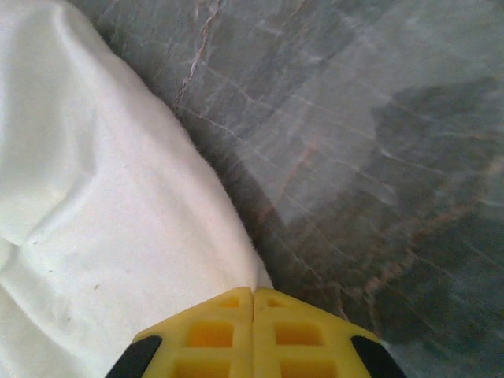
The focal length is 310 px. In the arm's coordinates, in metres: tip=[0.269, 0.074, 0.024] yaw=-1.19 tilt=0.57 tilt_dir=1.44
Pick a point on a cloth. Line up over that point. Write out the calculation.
Cloth: pixel (123, 234)
Going straight down, the gripper lands at: (271, 286)
Error right in the picture ≈ -0.063 m
Error up in the picture ≈ 0.010 m
Picture right, in the arm's axes = (cos(yaw), sin(yaw)) = (cos(-1.19), sin(-1.19)) = (0.372, -0.928)
Picture up, in the arm's axes = (-sin(yaw), cos(yaw)) = (0.928, 0.372)
Move = error right × picture right + error up × picture up = -0.063 × (0.372, -0.928) + 0.010 × (0.928, 0.372) = (-0.014, 0.062) m
Target = tip + move = (0.269, 0.074) + (-0.014, 0.062) = (0.255, 0.136) m
Length of the move = √((-0.014)² + 0.062²) = 0.064 m
Lined up before moving (within 0.02 m)? 0.064 ≥ 0.02, so no
